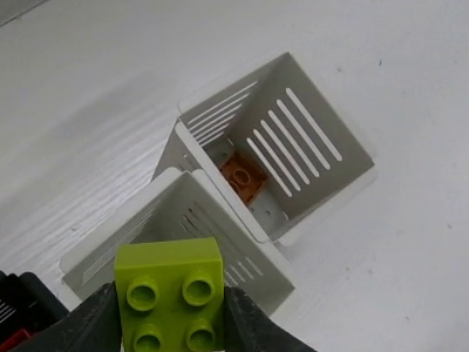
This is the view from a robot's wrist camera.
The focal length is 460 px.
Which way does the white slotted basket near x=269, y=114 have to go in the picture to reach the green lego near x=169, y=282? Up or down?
down
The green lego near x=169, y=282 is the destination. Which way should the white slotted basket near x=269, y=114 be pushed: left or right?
left
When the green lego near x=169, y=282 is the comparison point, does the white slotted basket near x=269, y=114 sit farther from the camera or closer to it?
farther
